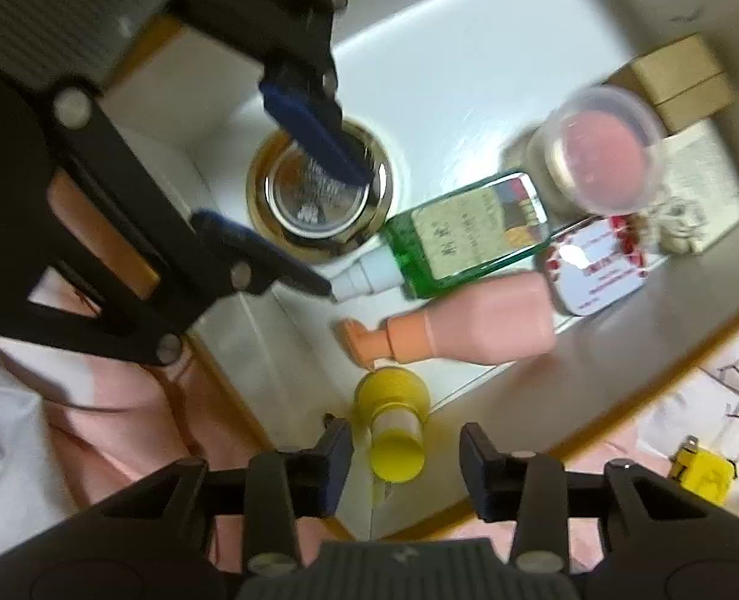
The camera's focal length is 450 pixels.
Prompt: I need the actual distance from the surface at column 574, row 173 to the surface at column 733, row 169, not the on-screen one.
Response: 12.4 cm

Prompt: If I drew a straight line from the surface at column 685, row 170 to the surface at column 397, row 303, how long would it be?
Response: 19.8 cm

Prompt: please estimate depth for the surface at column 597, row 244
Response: 24.1 cm

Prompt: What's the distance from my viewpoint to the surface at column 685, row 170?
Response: 22.0 cm

